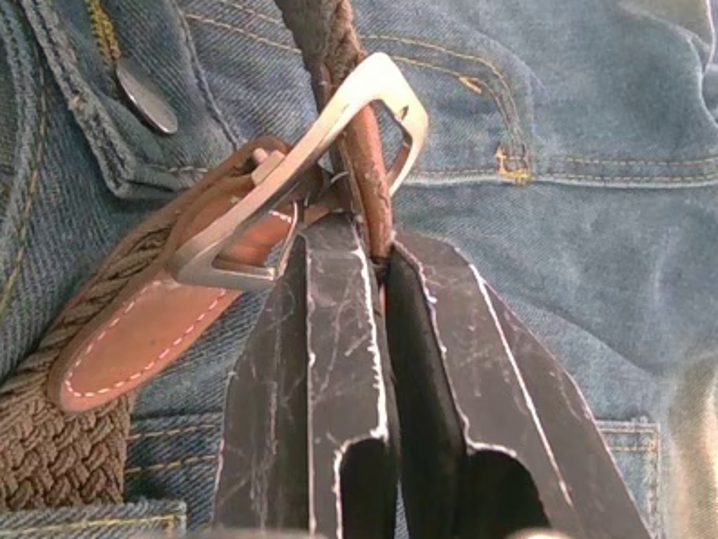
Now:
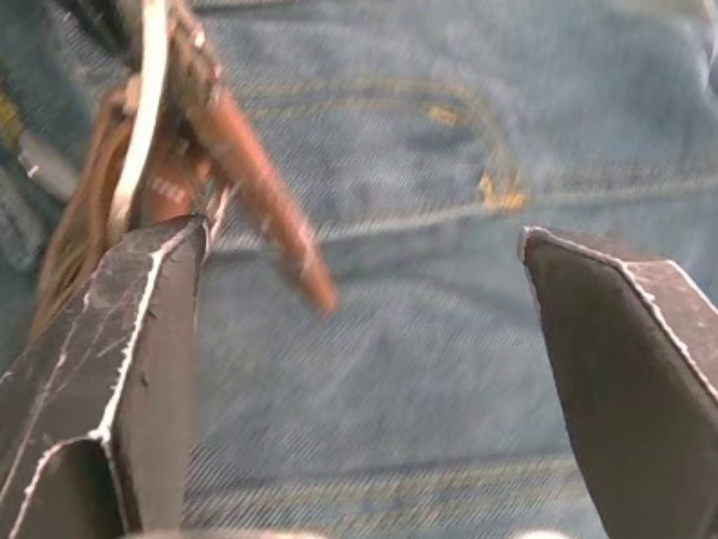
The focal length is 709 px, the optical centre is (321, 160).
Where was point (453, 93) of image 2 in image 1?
[481, 65]
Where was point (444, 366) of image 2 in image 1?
hidden
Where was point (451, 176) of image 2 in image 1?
[473, 143]
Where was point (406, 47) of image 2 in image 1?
[444, 15]
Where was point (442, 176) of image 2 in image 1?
[465, 141]
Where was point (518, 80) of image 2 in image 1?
[535, 63]
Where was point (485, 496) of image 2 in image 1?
hidden
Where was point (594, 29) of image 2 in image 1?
[604, 27]
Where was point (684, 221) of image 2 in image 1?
[665, 215]
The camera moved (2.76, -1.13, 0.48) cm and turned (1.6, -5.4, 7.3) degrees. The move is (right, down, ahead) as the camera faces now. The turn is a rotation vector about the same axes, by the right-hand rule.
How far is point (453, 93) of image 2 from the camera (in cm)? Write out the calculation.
Same point in image 1: (481, 65)
Lens distortion: small
Without the rotation = (481, 65) rotated by (-1.6, 5.4, -7.3) degrees = (539, 59)
Disparity in x = 539 - 453 = 86 px
Pixels from centre = 539 - 321 = 218 px
Depth = (focal length × move right - pixels from centre × move ahead) / disparity = (709 × 2.76 - 218 × 0.48) / 86 = (1956.84 - 104.64) / 86 = 1852.2 / 86 = 21.5 cm
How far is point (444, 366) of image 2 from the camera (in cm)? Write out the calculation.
Same point in image 1: hidden, so can't triangulate
Depth by eye ≈ 18.4 cm
